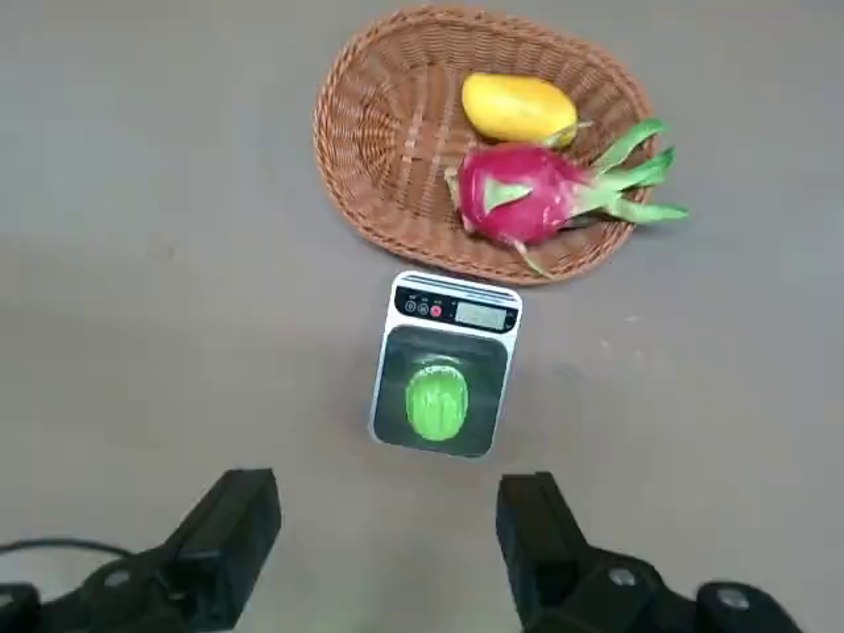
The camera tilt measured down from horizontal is 82 degrees.
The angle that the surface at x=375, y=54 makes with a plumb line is 21 degrees.
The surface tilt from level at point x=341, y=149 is 68 degrees.
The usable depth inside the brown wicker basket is 5.8 cm.
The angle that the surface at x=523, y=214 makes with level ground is 35 degrees.
